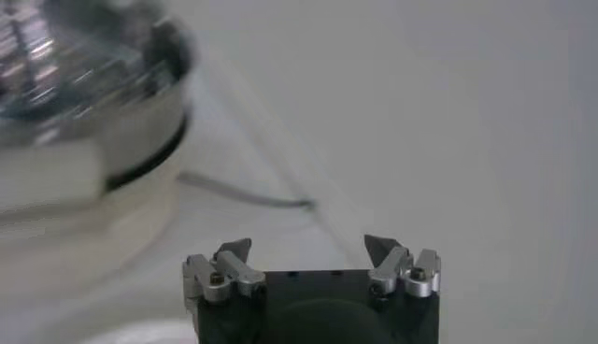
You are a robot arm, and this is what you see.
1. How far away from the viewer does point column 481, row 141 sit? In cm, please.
38.7 centimetres
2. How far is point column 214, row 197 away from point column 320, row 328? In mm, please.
334 millimetres
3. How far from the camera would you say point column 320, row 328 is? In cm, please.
12.7 centimetres
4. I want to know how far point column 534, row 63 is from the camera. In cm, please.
39.5 centimetres
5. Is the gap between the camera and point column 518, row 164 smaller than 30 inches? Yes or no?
Yes
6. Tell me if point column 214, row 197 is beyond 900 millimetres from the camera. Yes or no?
No
